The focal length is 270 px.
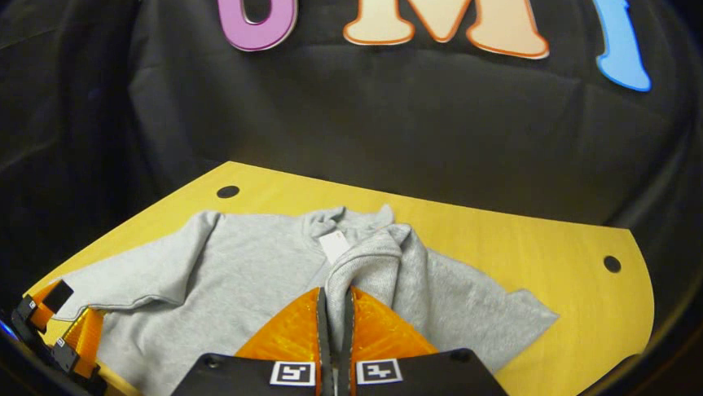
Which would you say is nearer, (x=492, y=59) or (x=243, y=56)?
(x=492, y=59)

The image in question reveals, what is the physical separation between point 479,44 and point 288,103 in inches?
16.53

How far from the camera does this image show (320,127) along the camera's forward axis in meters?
0.544

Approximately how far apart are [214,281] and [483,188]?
51.8 centimetres

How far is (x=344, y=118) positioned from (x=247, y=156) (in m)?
0.329

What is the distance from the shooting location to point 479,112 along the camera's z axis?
41.1 cm

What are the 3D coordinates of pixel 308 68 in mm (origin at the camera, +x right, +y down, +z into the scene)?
(-86, -296, 467)

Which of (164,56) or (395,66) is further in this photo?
(164,56)

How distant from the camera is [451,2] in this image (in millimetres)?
301

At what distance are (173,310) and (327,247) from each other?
0.842 ft

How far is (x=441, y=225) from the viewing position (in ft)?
1.496

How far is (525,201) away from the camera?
47.4cm

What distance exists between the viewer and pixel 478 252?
38.4 cm

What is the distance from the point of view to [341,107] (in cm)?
49.7

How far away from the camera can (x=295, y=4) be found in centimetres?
38.1

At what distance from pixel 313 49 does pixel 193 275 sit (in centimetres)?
51.1

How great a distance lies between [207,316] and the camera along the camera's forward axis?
0.874ft

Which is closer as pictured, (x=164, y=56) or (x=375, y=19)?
(x=375, y=19)

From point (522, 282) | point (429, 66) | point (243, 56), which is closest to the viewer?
point (522, 282)

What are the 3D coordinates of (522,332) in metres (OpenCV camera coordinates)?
(0.187, 0.171, 0.200)

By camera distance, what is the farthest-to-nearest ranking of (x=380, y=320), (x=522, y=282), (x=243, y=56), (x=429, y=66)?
(x=243, y=56), (x=429, y=66), (x=522, y=282), (x=380, y=320)

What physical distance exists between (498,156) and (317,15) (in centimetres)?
47.5

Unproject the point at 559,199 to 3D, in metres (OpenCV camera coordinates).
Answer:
(0.459, 0.018, 0.440)
